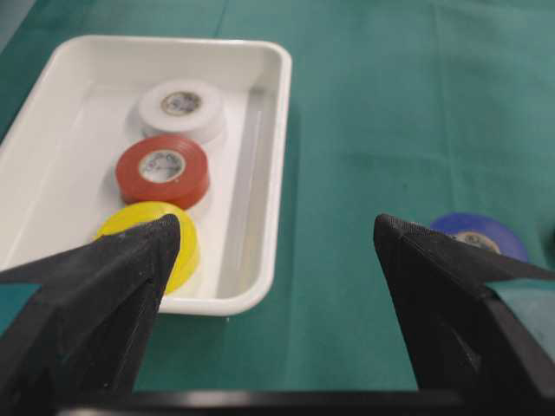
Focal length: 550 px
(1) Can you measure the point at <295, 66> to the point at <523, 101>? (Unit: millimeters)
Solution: 224
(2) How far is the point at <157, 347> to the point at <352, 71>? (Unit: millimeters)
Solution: 338
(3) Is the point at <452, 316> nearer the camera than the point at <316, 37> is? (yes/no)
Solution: yes
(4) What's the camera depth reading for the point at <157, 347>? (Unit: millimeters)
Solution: 366
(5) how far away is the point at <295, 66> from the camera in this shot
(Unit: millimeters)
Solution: 564
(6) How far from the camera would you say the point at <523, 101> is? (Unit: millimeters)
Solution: 528
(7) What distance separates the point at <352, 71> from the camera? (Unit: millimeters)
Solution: 557
